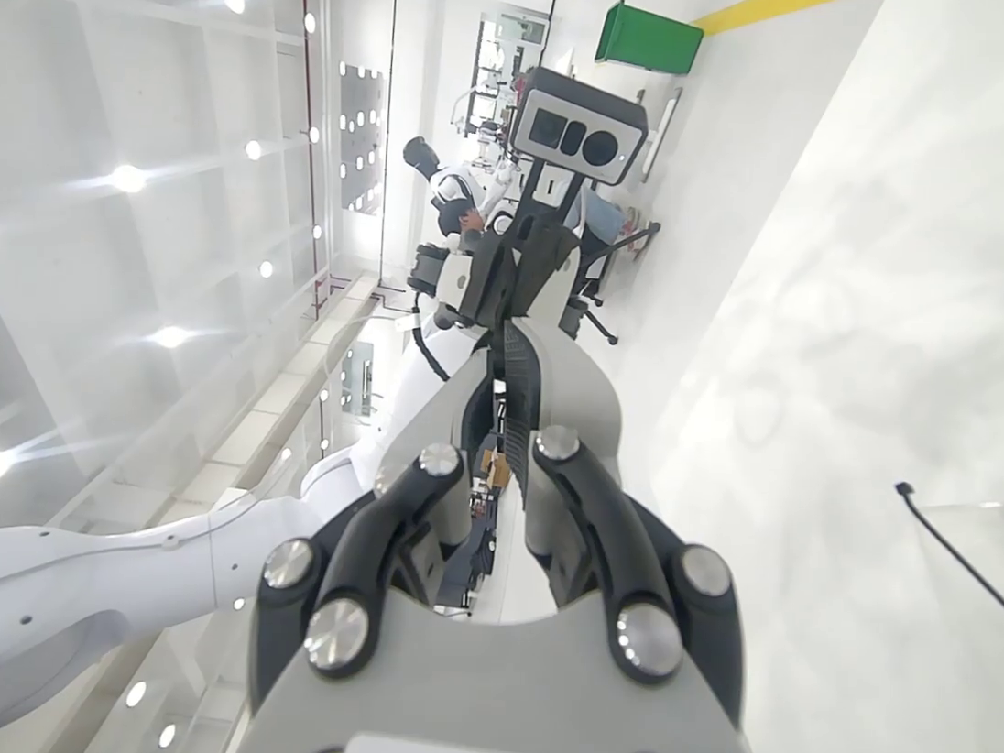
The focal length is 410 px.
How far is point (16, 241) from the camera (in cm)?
321.8
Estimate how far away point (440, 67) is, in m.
6.621
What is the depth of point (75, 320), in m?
3.704
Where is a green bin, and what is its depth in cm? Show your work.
Location: (649, 41)
Edge pixels: (602, 29), (695, 55)
Apparent size = sqrt((695 - 602)^2 + (55 - 29)^2) = 97 px
Real size ≈ 49.5 cm
Distance from the camera = focal length * real size / apparent size = 410 * 49.5 / 97 = 209.2 cm
